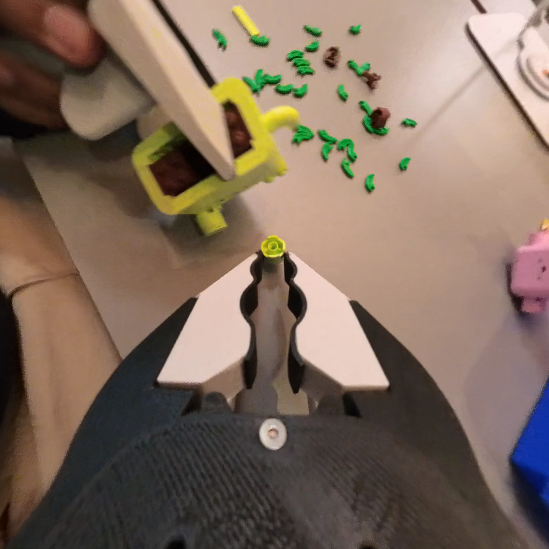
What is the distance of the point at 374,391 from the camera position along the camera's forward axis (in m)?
0.062

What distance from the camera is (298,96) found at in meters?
0.208

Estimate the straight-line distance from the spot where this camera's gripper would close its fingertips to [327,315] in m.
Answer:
0.075

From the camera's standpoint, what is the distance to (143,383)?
2.50 inches

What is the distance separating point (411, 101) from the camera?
24.9 cm

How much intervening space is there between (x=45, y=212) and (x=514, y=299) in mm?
395

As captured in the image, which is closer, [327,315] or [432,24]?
[327,315]

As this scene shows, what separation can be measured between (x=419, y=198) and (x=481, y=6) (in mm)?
389

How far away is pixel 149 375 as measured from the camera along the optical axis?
65mm

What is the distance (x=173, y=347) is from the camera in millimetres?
73

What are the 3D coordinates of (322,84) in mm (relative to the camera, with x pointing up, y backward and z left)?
(182, -221, -46)

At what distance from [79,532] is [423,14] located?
506 mm

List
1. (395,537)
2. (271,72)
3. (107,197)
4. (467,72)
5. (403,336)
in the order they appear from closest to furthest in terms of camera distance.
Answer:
(395,537) < (107,197) < (403,336) < (271,72) < (467,72)

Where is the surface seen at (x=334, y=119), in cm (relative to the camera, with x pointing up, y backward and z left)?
(14.4, -21.4, -5.6)

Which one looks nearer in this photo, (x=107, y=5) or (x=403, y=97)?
(x=107, y=5)

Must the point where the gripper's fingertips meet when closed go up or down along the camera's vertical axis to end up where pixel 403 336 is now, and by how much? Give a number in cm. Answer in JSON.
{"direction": "down", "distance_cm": 6.4}

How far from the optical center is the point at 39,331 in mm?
134

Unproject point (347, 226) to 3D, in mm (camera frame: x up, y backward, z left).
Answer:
(40, -191, -61)

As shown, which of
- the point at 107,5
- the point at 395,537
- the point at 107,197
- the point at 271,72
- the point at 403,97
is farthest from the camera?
the point at 403,97

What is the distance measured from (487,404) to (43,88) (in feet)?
1.163

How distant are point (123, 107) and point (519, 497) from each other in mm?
356

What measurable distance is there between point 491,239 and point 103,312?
1.111ft

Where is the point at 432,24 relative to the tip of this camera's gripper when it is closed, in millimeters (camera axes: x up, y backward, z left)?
(307, -143, -203)

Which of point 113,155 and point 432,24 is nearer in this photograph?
point 113,155

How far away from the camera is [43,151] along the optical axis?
143mm

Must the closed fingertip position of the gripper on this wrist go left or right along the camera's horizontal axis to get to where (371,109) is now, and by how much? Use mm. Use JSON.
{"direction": "right", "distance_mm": 95}

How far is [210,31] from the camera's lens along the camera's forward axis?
0.200 metres
